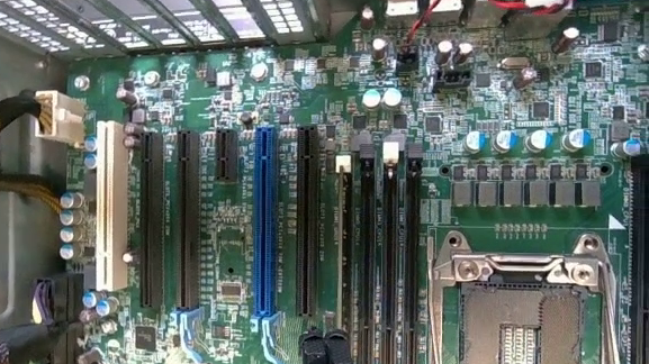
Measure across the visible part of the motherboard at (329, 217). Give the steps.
Physical size ≈ 27.1 cm
Edge pixels: (63, 211), (631, 224)
Size in pixels = √((631 - 63)² + (224 - 211)²) = 568 px
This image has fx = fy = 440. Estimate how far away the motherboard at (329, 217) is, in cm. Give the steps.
Distance = focal length × physical size / size in pixels = 440 × 27.1 / 568 = 21.0 cm
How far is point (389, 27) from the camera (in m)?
0.20
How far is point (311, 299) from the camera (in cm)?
20.9
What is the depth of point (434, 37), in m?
0.20
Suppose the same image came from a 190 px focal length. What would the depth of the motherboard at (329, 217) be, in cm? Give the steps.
Distance = focal length × physical size / size in pixels = 190 × 27.1 / 568 = 9.1 cm
